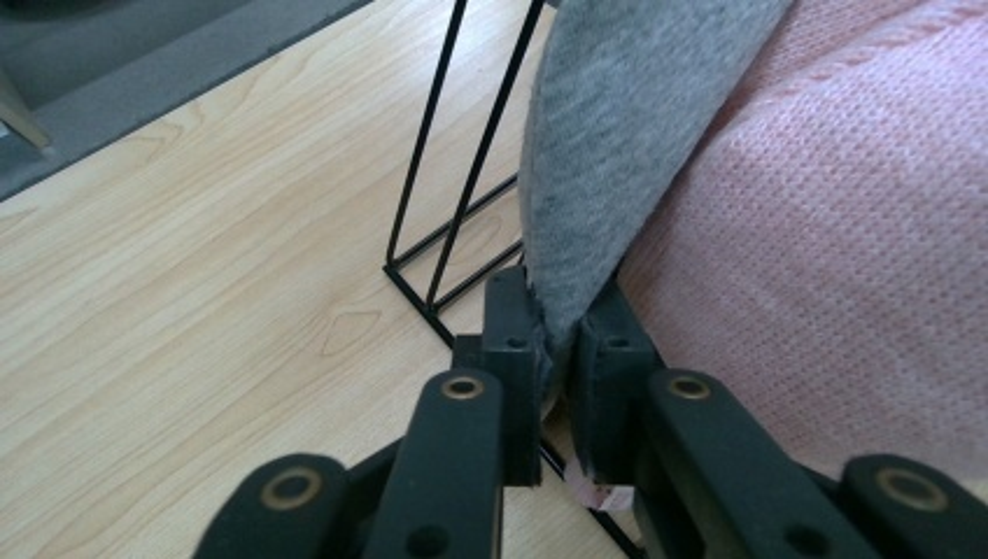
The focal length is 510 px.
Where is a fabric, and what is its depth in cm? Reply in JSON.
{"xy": [646, 59], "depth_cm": 6.4}
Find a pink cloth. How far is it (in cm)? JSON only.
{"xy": [805, 273], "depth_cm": 8.1}
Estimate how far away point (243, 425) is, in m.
0.207
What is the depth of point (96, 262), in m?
0.246
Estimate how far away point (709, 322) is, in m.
0.096
